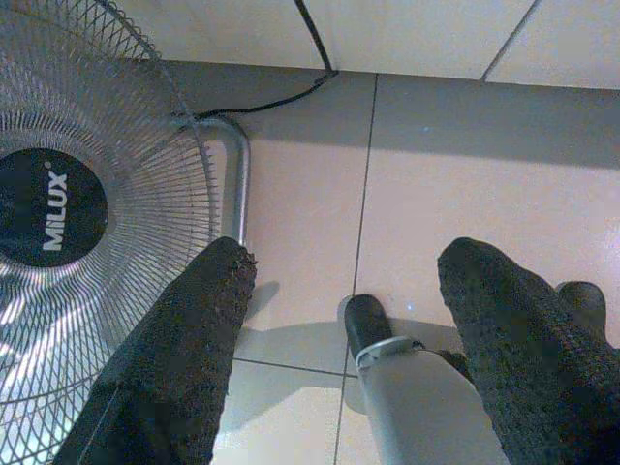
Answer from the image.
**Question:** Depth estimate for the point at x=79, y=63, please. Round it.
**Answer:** Somewhere near 11 inches.

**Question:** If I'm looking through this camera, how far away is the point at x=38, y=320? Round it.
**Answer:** About 12 inches from the camera.

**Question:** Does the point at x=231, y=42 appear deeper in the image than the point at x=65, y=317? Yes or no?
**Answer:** Yes.

